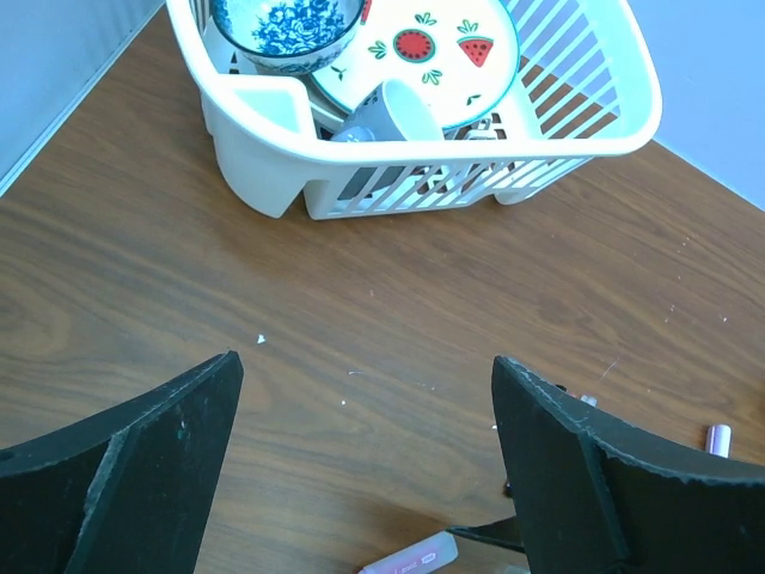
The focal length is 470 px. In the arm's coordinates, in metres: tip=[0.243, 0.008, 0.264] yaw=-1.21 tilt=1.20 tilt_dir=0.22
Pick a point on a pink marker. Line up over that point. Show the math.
Pink marker: at (434, 553)
Where the gripper would land: (272, 418)
Gap right in the picture: about 0.136 m
Gap up in the picture: about -0.105 m
Picture right, in the arm's axes = (cos(yaw), sin(yaw)) = (cos(-1.21), sin(-1.21)) = (0.353, -0.936)
Picture up, in the arm's axes = (-sin(yaw), cos(yaw)) = (0.936, 0.353)
Move = gap right * picture right + gap up * picture up = 0.136 * (0.353, -0.936) + (-0.105) * (0.936, 0.353) = (-0.050, -0.164) m
New position = tip + move = (0.243, 0.008) + (-0.050, -0.164) = (0.193, -0.156) m
Length of the move = sqrt((-0.050)^2 + (-0.164)^2) = 0.171 m
Lined up before moving (within 0.02 m)? 0.171 >= 0.02, so no
